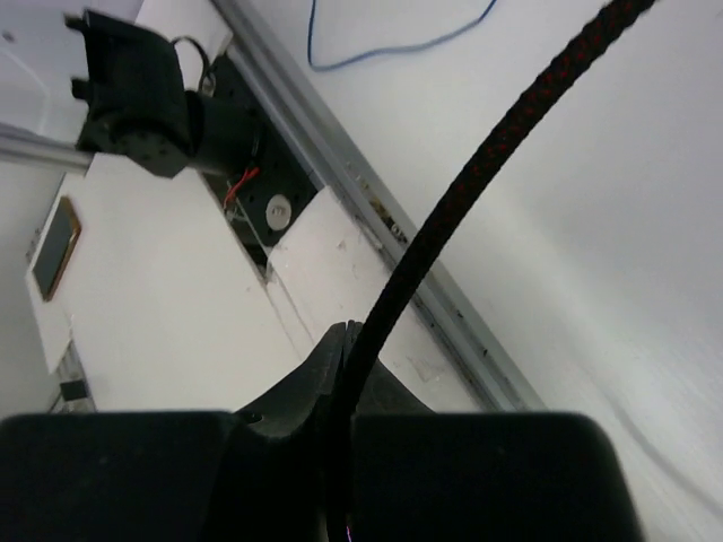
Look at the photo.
what depth is the spot at pixel <510, 27> at
=> Judging by eye, the spot at pixel <510, 27> is 26.2 cm from the camera.
closer to camera: the spot at pixel <128, 309> or the spot at pixel <496, 452>?
=> Between the spot at pixel <496, 452> and the spot at pixel <128, 309>, the nearer to the camera turns out to be the spot at pixel <496, 452>.
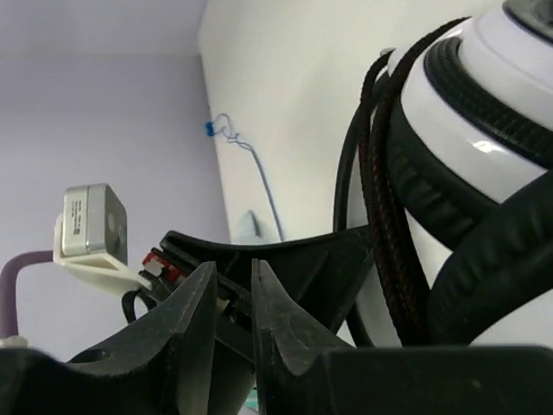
what depth is the spot at pixel <99, 215> at
=> Judging by eye, the spot at pixel <99, 215> is 22.5 cm from the camera.
closer to camera: the spot at pixel <151, 227> or the spot at pixel <342, 196>?
=> Between the spot at pixel <342, 196> and the spot at pixel <151, 227>, the nearer to the camera turns out to be the spot at pixel <342, 196>.
